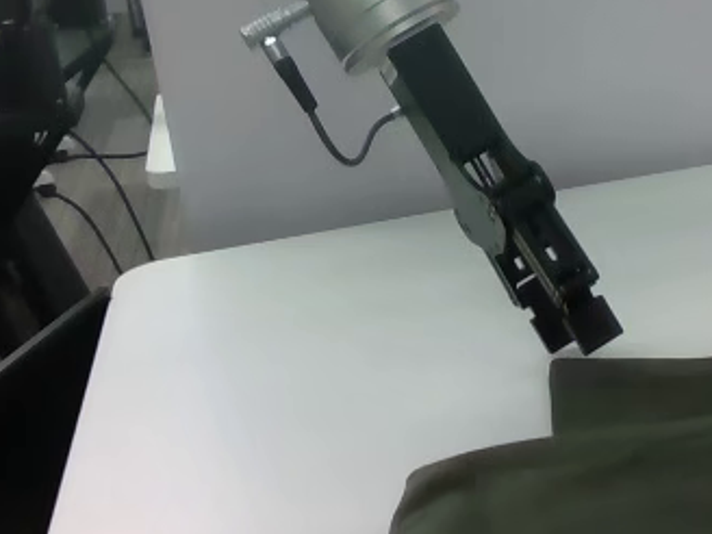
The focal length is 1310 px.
Between the point at (506,7) and the point at (85,513), what's closest to the camera?
Options: the point at (85,513) | the point at (506,7)
the point at (85,513)
Okay, the point at (708,181) versus the point at (148,213): which one's closer to the camera?
Options: the point at (708,181) | the point at (148,213)
the point at (708,181)
what is distance of the point at (24,407) to the camera
Options: 485 mm | 713 mm | 1047 mm | 1539 mm
713 mm
Any idea how far the point at (24,407) is from the point at (506,7)?
Options: 203 mm | 1217 mm | 368 mm | 669 mm
368 mm
